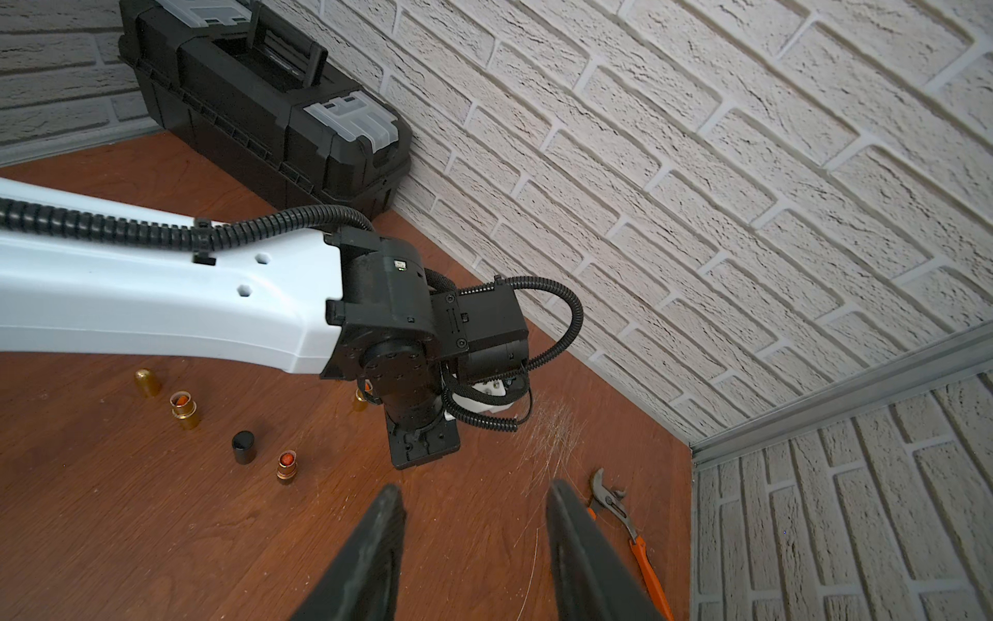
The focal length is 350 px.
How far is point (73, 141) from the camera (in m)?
0.518
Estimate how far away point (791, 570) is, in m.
0.474
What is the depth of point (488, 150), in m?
0.606
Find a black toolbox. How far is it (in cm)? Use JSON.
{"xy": [239, 83], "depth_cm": 48.4}
